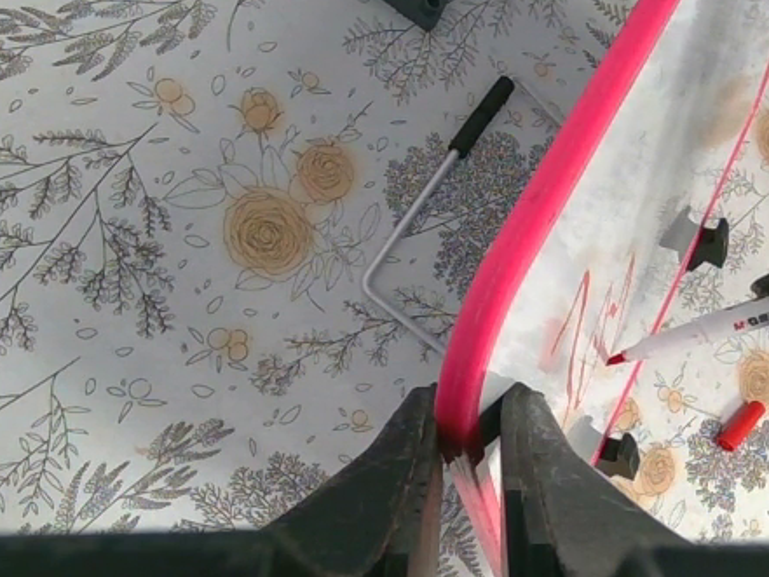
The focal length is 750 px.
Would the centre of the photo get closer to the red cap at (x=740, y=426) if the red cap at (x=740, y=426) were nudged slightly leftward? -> Yes
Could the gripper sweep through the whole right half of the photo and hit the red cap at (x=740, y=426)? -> Yes
